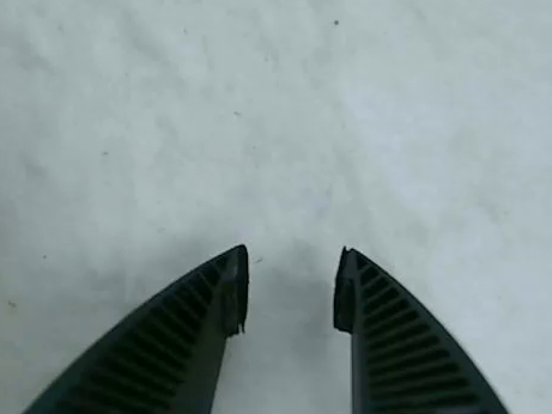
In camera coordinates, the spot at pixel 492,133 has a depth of 14.5 cm.
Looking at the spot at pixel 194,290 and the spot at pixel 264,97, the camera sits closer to the spot at pixel 194,290.
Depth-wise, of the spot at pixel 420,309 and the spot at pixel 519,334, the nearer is the spot at pixel 420,309.
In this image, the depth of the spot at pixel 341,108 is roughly 14.6 cm.
